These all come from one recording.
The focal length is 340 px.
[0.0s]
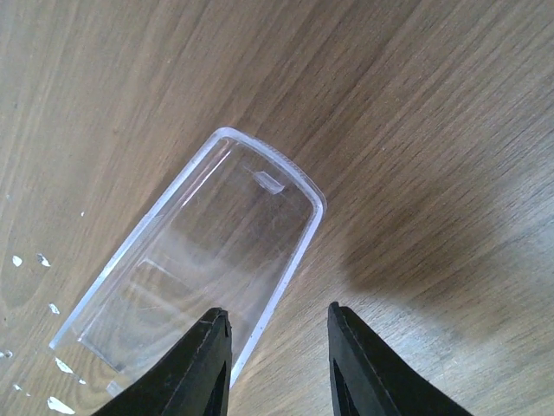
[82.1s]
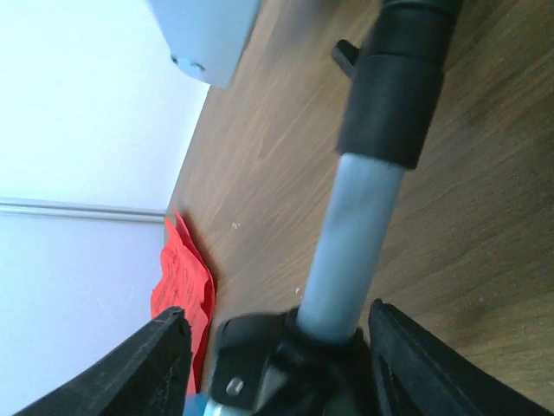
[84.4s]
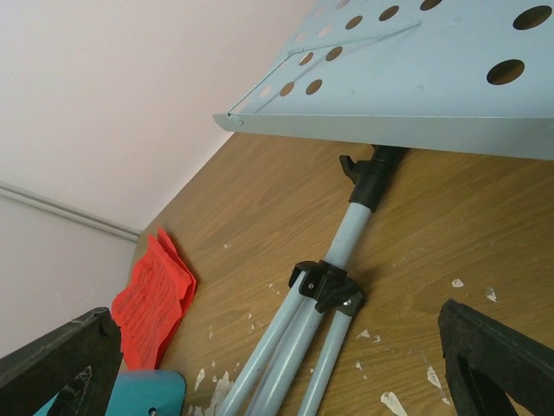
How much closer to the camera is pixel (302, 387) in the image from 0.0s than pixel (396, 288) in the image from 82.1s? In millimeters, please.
31 millimetres
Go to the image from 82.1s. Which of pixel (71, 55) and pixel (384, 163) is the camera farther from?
pixel (71, 55)
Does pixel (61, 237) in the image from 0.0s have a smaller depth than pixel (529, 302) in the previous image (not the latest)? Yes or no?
no
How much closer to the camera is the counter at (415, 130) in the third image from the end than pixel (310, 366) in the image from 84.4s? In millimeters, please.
207 millimetres
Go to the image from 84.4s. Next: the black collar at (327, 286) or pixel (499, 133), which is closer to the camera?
pixel (499, 133)
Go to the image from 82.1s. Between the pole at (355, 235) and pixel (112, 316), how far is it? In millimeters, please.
about 754 millimetres
